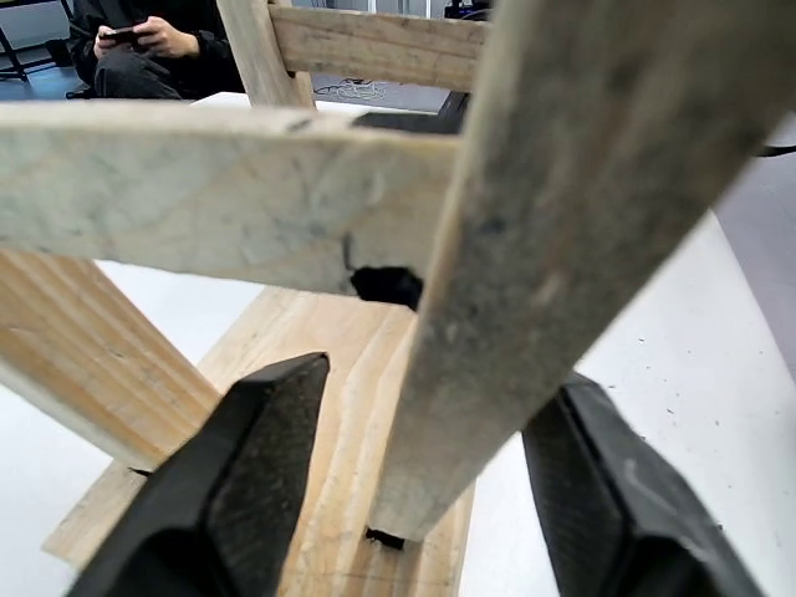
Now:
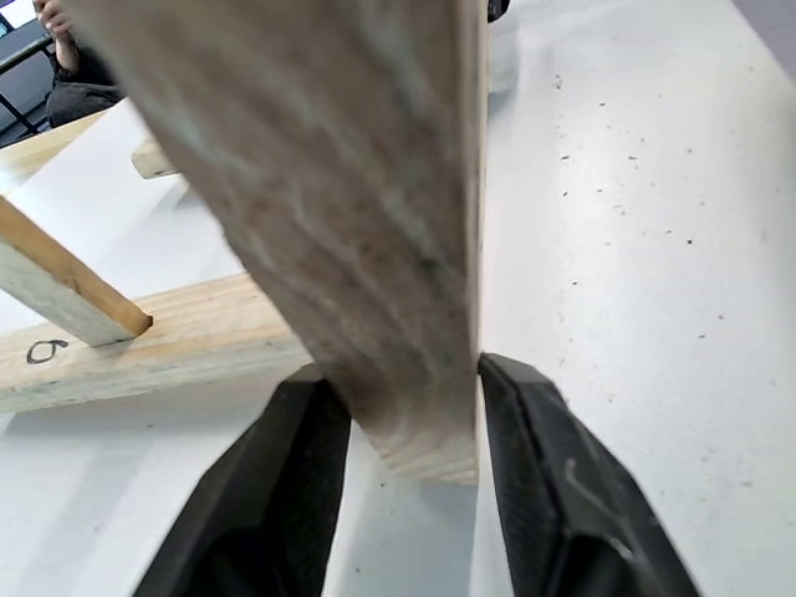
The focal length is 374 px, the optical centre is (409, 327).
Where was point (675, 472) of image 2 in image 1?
out of view
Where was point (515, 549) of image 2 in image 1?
on the gripper
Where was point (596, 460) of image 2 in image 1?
on the gripper
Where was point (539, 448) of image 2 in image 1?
on the gripper
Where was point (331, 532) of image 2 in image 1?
on the gripper
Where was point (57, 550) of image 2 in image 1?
out of view
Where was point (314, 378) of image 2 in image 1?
on the gripper
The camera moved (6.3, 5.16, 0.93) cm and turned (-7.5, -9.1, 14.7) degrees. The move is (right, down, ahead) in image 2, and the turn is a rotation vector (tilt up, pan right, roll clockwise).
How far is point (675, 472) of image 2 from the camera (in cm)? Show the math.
Match in image 1: out of view, so can't triangulate
Depth by eye ≈ 10.3 cm
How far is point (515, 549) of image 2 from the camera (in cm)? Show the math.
Match in image 1: it moves with the camera, so can't triangulate
Depth by eye ≈ 6.9 cm
